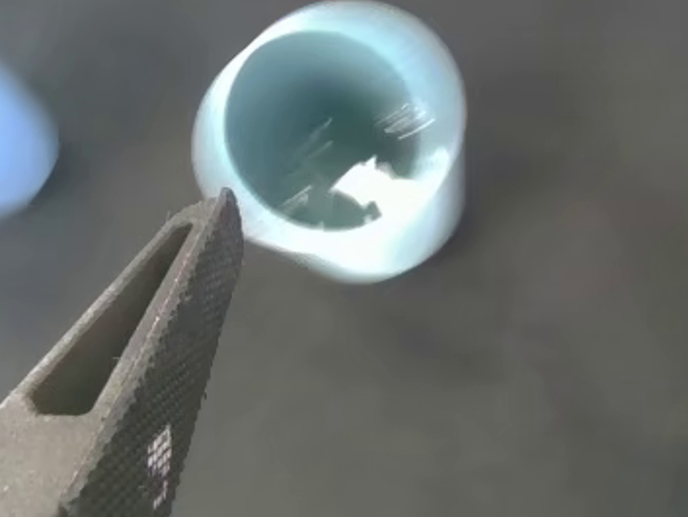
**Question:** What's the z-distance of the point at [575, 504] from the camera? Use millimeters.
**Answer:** 241

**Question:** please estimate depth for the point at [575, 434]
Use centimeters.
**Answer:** 24.5

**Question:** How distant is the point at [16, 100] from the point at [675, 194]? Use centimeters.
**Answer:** 28.6

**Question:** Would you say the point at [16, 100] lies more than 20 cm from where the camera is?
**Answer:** yes

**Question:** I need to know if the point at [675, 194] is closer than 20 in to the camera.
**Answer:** yes

